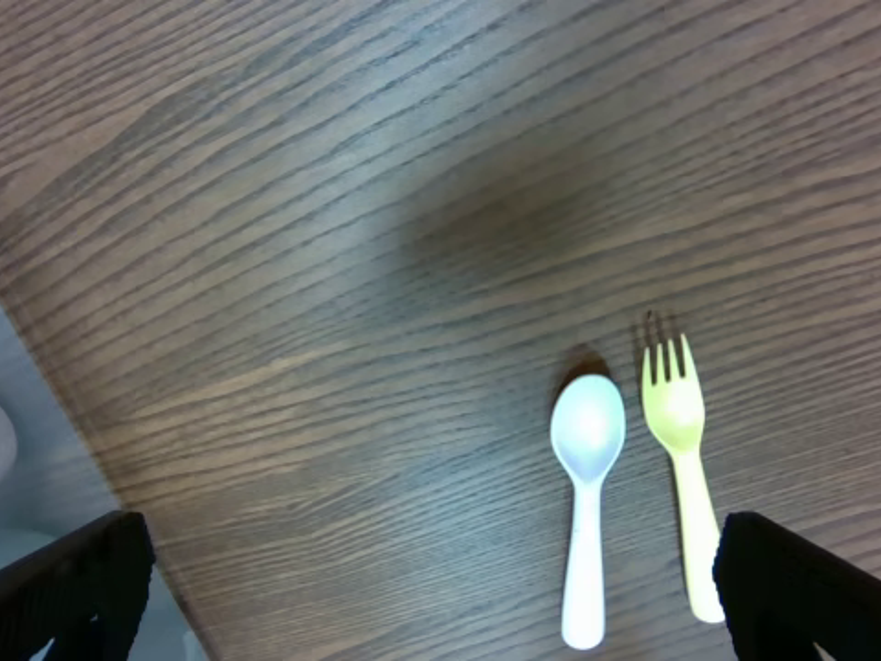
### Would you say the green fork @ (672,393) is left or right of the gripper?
right

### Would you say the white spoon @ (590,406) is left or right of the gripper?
right

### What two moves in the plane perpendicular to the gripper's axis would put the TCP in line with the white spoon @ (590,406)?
71 millimeters to the right and 67 millimeters down

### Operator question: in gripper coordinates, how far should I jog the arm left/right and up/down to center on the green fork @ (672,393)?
107 millimeters to the right and 62 millimeters down

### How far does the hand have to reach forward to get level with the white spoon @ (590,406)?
149 millimeters

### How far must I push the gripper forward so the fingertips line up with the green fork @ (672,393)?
151 millimeters

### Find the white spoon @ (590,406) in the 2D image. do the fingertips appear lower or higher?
lower

